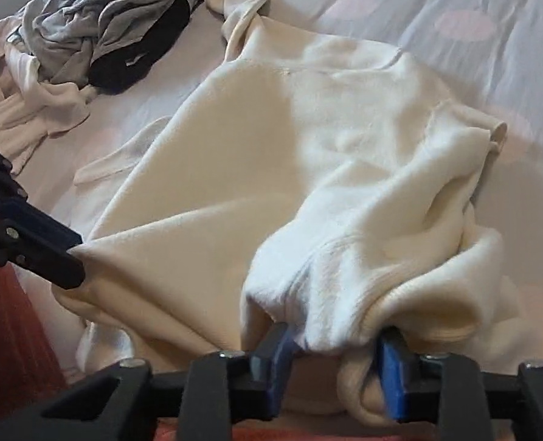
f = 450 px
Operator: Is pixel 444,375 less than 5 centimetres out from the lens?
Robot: No
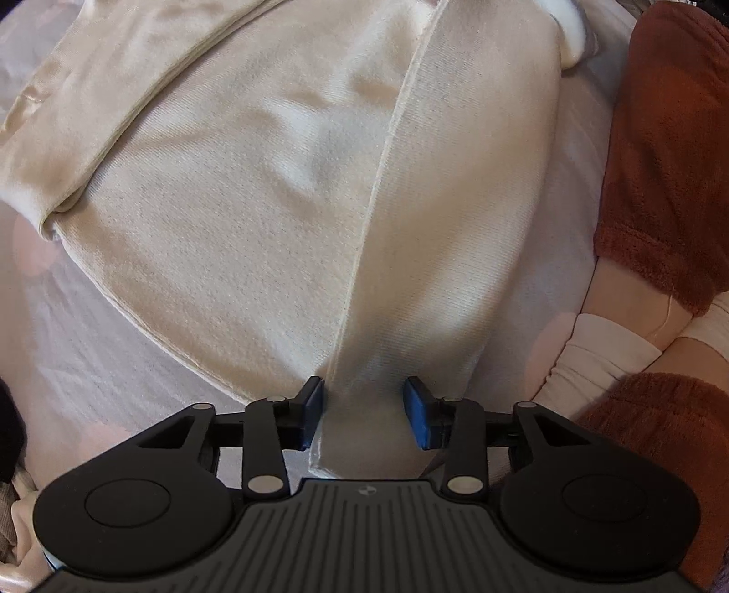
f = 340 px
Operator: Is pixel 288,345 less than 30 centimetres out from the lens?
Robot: Yes
